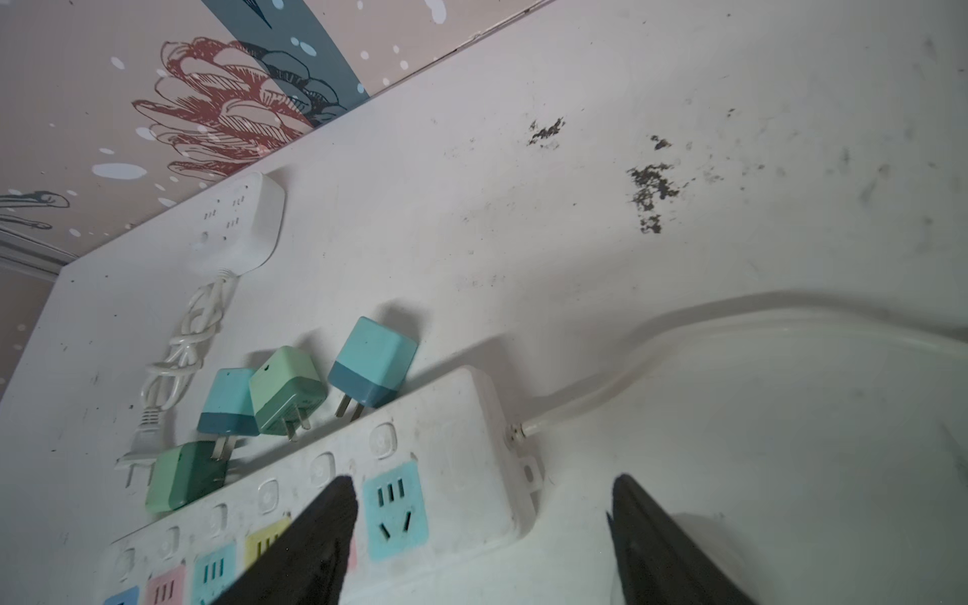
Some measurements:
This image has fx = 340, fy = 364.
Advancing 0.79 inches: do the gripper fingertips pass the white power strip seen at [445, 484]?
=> No.
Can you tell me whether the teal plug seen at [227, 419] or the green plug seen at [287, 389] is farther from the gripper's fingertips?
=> The teal plug.
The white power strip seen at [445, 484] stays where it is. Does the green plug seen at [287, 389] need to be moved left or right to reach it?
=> Right.
